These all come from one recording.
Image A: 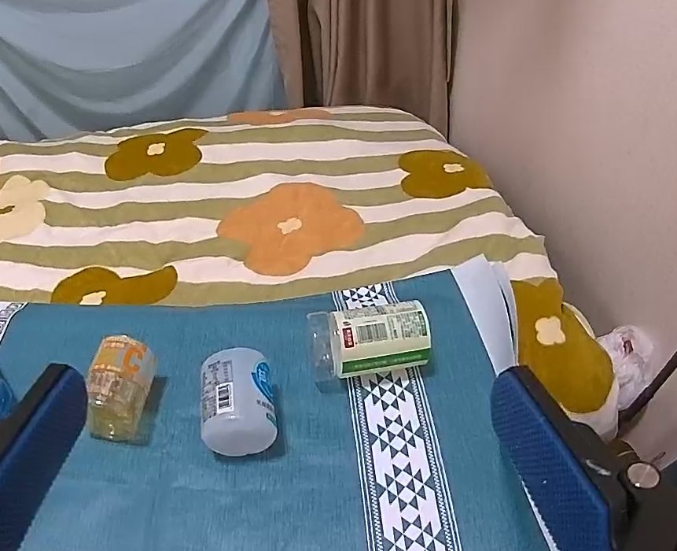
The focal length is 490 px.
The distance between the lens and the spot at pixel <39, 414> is 83 mm.
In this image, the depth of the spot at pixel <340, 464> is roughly 386 mm.
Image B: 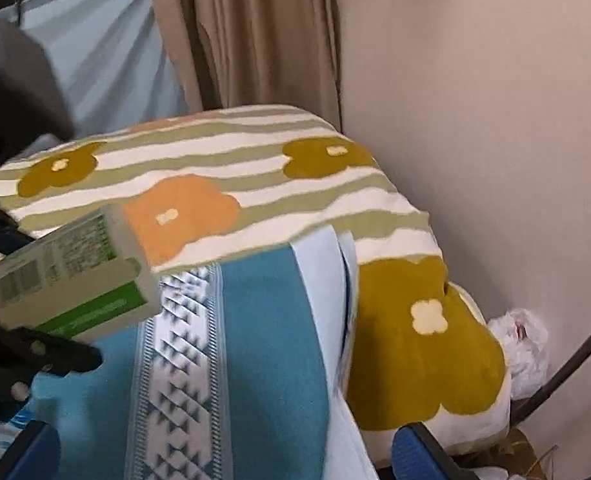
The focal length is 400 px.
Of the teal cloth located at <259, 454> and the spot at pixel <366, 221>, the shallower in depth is the teal cloth located at <259, 454>.
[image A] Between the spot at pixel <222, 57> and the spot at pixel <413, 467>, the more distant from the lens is the spot at pixel <222, 57>.
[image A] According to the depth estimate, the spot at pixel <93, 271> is 828 mm from the camera.
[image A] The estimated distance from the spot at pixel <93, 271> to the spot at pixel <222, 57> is 971 mm.
